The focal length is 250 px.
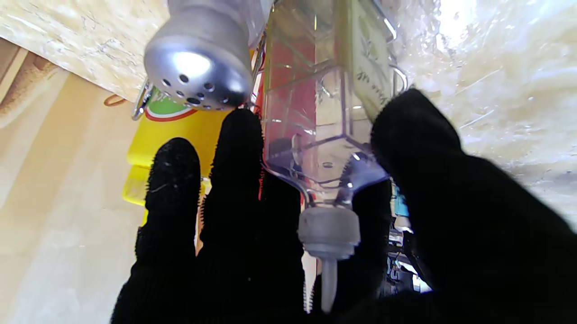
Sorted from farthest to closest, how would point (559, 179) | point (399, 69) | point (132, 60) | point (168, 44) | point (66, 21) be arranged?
point (559, 179) → point (132, 60) → point (66, 21) → point (399, 69) → point (168, 44)

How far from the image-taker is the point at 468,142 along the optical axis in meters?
0.282

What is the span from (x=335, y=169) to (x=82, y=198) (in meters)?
0.325

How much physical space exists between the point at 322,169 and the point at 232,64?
0.046m

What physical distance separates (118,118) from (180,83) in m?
0.320

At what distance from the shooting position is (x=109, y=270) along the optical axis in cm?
29.9

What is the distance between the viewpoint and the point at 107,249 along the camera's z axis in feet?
0.988

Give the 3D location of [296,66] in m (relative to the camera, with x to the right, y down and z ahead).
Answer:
(0.008, -0.037, 0.098)

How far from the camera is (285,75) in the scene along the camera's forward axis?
9.9 cm

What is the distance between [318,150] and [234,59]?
1.61 inches

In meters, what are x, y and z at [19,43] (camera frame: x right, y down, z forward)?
(-0.275, -0.125, 0.255)

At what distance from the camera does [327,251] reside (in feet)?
0.259

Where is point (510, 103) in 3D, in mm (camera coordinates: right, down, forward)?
(195, -48, 203)

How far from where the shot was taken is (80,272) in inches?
10.87

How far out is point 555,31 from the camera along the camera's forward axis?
137 mm

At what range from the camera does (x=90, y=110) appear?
311mm

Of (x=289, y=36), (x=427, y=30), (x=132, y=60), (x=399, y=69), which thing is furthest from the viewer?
(x=132, y=60)

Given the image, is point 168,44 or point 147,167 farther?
point 147,167

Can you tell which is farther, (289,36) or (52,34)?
(52,34)

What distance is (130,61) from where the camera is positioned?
0.258 m

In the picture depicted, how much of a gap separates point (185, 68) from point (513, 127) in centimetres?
30.3

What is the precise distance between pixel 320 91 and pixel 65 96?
33.7 cm

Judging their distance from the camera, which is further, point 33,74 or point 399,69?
point 33,74
